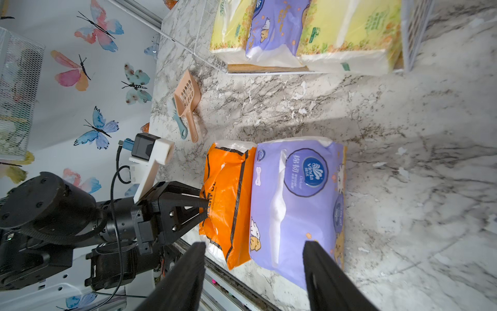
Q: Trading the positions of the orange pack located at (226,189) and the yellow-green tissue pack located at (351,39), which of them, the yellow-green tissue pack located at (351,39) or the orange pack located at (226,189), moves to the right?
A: the orange pack
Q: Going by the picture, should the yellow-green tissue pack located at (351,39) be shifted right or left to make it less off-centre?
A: left
